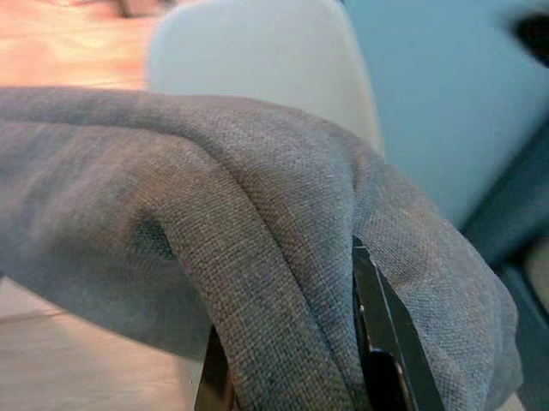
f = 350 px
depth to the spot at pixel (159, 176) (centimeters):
8.0
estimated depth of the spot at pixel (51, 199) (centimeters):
10.1
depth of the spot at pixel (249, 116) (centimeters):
9.4
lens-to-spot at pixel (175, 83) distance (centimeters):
31.7
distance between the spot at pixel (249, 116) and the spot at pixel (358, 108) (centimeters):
33.7
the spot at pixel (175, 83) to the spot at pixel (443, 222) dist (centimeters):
27.1
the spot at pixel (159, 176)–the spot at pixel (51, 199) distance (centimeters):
4.4
